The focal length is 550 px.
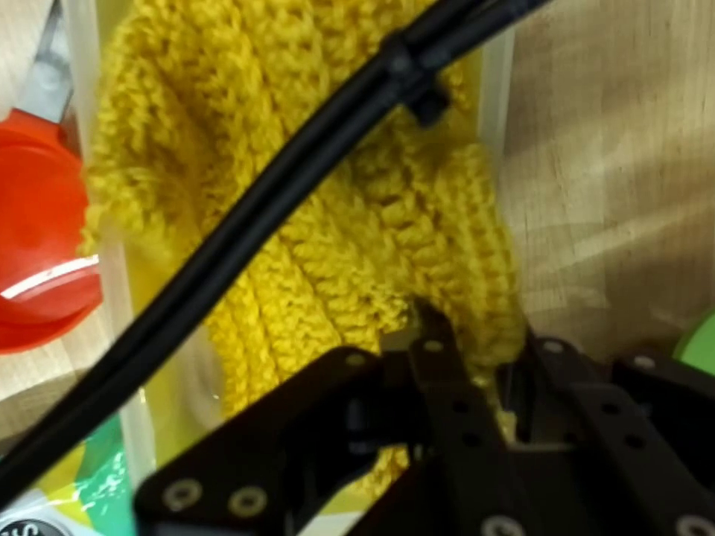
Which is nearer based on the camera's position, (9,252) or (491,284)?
(491,284)

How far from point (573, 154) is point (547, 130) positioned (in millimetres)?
16

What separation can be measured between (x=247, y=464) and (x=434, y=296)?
77 mm

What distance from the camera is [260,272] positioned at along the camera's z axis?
0.178 meters

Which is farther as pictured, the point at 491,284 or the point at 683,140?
the point at 683,140

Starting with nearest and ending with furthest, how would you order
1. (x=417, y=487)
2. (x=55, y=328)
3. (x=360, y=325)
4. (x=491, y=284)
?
1. (x=417, y=487)
2. (x=491, y=284)
3. (x=360, y=325)
4. (x=55, y=328)

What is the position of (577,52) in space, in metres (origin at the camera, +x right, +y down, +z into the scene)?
(0.087, -0.086, 0.216)

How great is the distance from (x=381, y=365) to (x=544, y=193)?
0.468 ft

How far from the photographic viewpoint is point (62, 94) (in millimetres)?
201

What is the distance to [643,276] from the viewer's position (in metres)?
0.250

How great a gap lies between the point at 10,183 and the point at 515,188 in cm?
19.6

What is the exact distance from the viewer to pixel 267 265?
0.176 metres

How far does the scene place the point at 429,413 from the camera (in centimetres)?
9.5

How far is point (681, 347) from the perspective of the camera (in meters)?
0.169

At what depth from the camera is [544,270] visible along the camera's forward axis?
0.243 m

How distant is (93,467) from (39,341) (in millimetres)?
55

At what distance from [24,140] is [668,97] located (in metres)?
0.248

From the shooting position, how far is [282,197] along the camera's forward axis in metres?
0.114

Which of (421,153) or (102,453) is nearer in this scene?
(421,153)

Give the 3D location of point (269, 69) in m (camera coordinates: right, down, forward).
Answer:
(-0.024, -0.056, 0.154)

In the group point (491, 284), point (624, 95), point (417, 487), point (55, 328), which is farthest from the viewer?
point (624, 95)

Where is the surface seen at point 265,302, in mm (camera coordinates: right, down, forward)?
(-30, 11, 181)

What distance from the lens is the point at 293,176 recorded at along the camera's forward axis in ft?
0.372
